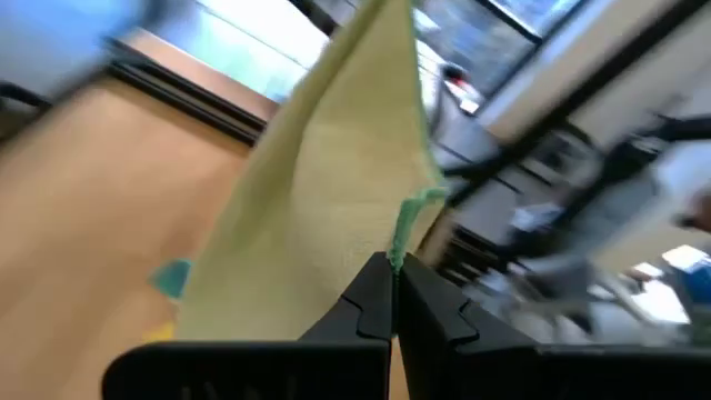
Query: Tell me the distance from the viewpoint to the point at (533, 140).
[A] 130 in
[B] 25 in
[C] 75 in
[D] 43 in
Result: B
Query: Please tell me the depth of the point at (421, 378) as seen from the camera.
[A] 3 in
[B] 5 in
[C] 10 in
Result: A
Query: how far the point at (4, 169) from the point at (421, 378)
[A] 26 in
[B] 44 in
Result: A
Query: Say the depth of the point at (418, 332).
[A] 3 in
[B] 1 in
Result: A
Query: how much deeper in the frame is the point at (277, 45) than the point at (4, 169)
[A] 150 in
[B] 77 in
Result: B
